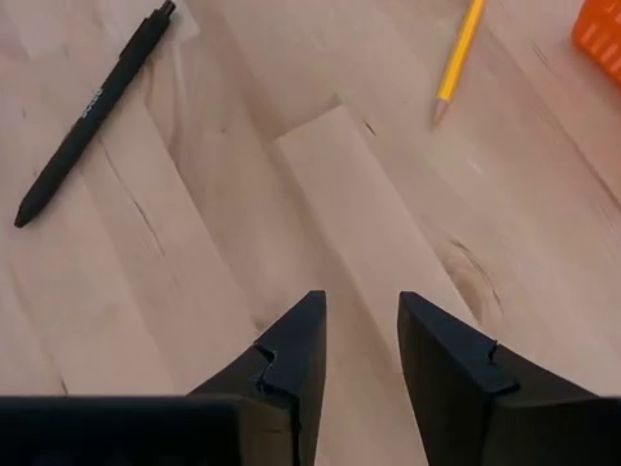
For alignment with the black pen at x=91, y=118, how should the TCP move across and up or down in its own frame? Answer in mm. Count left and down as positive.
(134, -37)
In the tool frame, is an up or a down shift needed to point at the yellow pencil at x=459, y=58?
up
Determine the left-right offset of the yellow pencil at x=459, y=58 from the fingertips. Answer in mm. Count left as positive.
-58
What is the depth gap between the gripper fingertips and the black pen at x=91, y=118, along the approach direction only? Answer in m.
0.13
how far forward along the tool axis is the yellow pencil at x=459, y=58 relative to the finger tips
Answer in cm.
14
